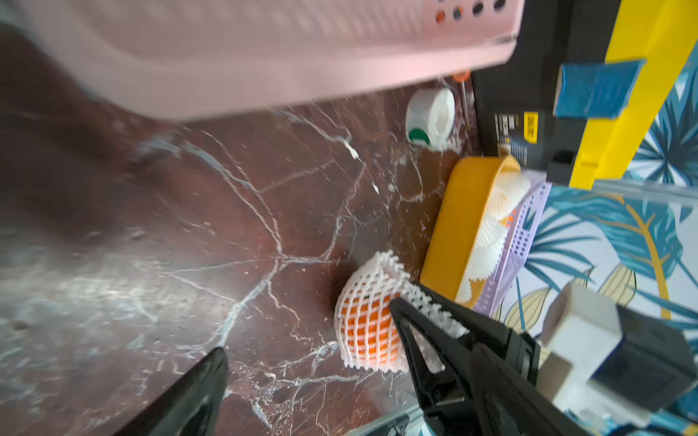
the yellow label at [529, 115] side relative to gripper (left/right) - Right.
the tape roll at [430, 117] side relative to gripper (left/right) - Right.
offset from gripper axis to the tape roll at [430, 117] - Right by 8.0 centimeters, up by 6.2 centimeters.
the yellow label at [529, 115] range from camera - 32.0 centimeters.
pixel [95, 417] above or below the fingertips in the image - Below.
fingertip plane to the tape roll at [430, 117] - 19.1 centimeters.
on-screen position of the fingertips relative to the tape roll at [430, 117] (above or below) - Below.
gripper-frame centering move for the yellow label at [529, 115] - Right by 23.8 centimeters, up by 5.5 centimeters.
